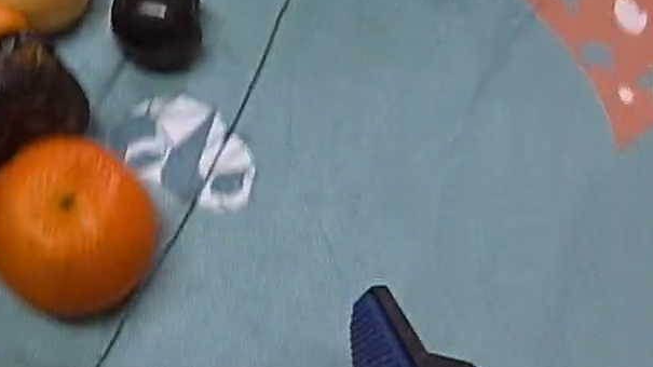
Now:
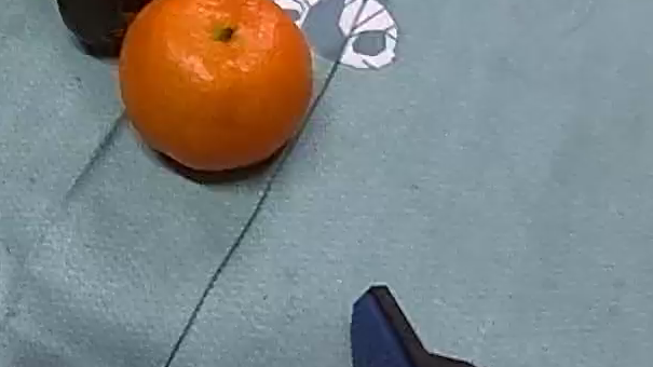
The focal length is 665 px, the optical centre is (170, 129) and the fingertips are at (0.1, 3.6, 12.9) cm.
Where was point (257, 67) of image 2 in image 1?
[92, 232]
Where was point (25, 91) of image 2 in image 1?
out of view
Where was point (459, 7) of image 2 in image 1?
[320, 141]
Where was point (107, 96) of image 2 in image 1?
out of view
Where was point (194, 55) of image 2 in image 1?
[37, 221]
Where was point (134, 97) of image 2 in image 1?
out of view
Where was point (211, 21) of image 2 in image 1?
[52, 190]
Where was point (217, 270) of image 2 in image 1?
out of view
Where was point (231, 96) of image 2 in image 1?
[68, 259]
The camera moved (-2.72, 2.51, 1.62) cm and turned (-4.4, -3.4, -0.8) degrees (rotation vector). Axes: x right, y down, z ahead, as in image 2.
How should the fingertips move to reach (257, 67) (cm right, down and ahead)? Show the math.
Match in image 1: (92, 232)
Lens distortion: small
Without the rotation = (92, 232) rotated by (4.4, 3.4, 0.8) degrees = (131, 179)
Shift in x = 131 - 257 = -126 px
Pixels from centre = 131 - 170 = -39 px
Depth = (focal length × move right - pixels from centre × move ahead) / shift = (665 × (-2.72) - (-39) × 1.62) / (-126) = (-1808.8 - (-63.18)) / (-126) = -1745.62 / (-126) = 13.9 cm
Right of the camera = (x - centre x) × depth / focal length = (257 - 170) × 13.9 / 665 = 1.8 cm
Down from the camera = (y - centre y) × depth / focal length = (67 - 129) × 13.9 / 665 = -1.3 cm
From the fingertips = (right, down, depth) - fingertips = (1.8, -1.3, 13.9) - (0.1, 3.6, 12.9) = (1.7, -4.9, 1.0) cm
Between the fingers? no
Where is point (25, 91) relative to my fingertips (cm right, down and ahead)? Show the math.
Match in image 1: out of view, so can't triangulate
Estimated depth ≈ 17.4 cm
Right of the camera = (x - centre x) × depth / focal length = (25 - 170) × 17.4 / 665 = -3.8 cm
Down from the camera = (y - centre y) × depth / focal length = (91 - 129) × 17.4 / 665 = -1.0 cm
From the fingertips = (right, down, depth) - fingertips = (-3.8, -1.0, 17.4) - (0.1, 3.6, 12.9) = (-3.9, -4.6, 4.5) cm
Between the fingers? no
